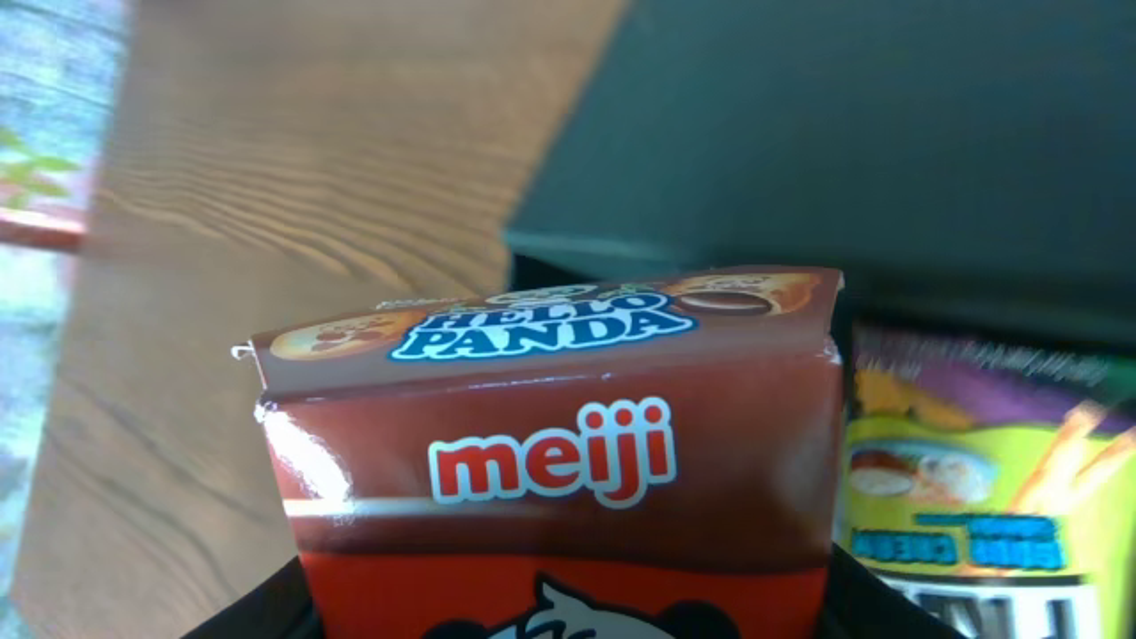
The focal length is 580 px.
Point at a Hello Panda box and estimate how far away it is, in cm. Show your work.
Location: (554, 446)
Edge pixels: (274, 460), (837, 450)
Size in pixels = sqrt((837 - 274)**2 + (460 - 450)**2) = 563 px
Actual size ~ 6.2 cm
Depth = focal length * actual size / size in pixels = 580 * 6.2 / 563 = 6.4 cm
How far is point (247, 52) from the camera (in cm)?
47.6
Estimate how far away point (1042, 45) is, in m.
0.155
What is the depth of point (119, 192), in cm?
58.7
